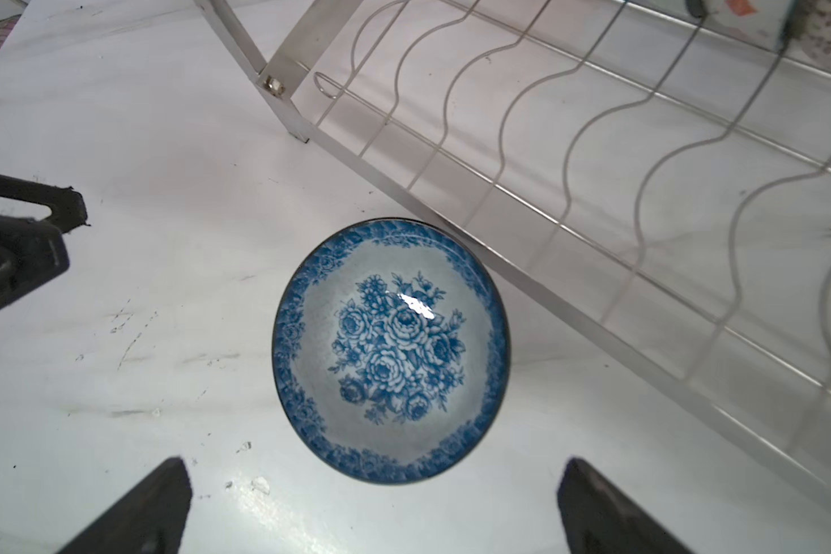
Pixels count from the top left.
Input: Does the blue-white floral bowl at 391,350 measure more than 2 inches in width?
Output: yes
Input: As the frame is displayed, does the blue-white floral bowl at 391,350 sit down or up from the dish rack at 278,86?
Output: down
Input: To sit in the horizontal centre of the image, should the dish rack at 278,86 move right or left?
Output: right
